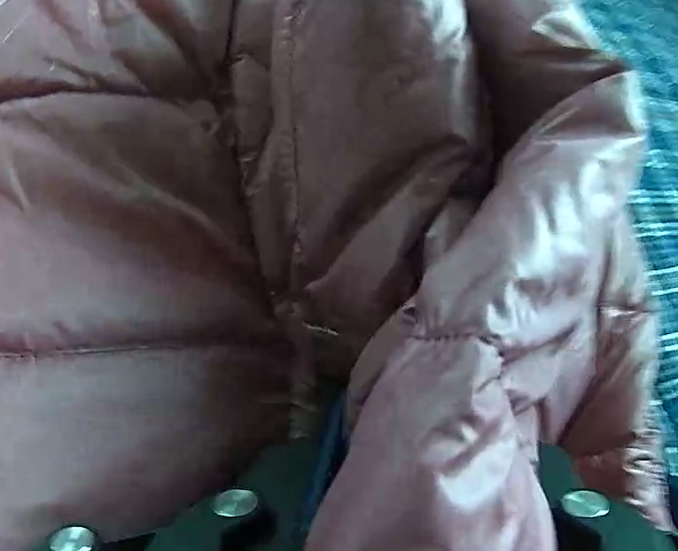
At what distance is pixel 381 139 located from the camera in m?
0.123

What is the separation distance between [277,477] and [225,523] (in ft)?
0.049

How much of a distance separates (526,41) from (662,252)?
17.9cm

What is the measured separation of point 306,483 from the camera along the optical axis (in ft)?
0.276

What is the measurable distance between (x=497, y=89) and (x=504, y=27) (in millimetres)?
16

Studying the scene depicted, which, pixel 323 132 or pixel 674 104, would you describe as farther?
pixel 674 104

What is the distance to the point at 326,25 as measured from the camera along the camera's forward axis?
13.2cm

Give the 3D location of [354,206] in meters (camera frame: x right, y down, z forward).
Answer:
(0.003, -0.016, 0.128)

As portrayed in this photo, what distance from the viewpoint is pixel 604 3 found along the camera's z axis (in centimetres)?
41.5

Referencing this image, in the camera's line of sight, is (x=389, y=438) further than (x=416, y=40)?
No

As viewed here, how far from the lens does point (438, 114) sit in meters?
0.115

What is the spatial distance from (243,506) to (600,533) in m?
0.053

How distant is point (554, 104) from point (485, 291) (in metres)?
0.054

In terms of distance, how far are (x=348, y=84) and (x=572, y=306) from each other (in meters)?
0.074

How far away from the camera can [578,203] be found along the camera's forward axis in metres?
0.095

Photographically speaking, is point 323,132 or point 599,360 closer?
point 599,360

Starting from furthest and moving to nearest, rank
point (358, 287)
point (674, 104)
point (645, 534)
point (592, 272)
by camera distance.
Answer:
point (674, 104) > point (358, 287) > point (592, 272) > point (645, 534)

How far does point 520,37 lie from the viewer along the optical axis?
0.374 ft

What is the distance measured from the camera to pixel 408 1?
0.378 ft

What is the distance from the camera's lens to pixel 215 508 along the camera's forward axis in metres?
0.077

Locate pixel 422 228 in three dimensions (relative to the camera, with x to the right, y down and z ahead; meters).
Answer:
(0.018, -0.010, 0.116)

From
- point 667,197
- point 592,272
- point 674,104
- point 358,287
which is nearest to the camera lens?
point 592,272

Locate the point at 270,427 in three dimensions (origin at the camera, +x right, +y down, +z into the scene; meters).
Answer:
(-0.018, 0.039, 0.138)
